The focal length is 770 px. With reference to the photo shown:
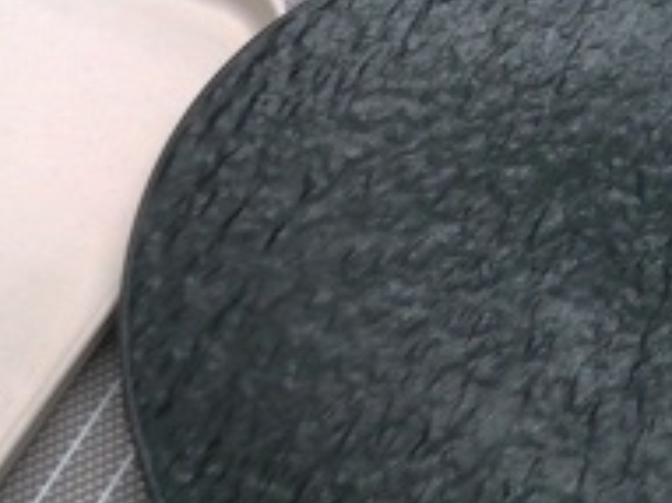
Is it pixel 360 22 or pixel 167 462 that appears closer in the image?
pixel 167 462

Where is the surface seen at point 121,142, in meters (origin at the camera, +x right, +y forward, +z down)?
(-0.061, 0.211, -0.031)

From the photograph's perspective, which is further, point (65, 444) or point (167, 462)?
point (65, 444)

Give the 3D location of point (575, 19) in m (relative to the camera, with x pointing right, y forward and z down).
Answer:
(0.064, 0.212, -0.063)

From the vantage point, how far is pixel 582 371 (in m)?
0.172

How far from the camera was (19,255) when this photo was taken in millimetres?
193

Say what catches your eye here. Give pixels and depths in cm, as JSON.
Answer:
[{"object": "plate", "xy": [575, 318], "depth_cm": 17.8}]

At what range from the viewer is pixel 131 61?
0.224m

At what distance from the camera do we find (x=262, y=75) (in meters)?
0.195

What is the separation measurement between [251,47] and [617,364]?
0.116 metres

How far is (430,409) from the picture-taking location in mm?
165

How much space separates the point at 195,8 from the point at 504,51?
0.094m

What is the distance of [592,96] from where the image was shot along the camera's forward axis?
20.5 cm

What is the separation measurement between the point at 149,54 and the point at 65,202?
0.054 metres

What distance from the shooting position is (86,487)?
0.548 feet

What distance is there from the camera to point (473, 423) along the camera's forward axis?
165 mm

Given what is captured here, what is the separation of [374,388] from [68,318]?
78 mm

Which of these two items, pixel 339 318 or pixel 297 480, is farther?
pixel 339 318
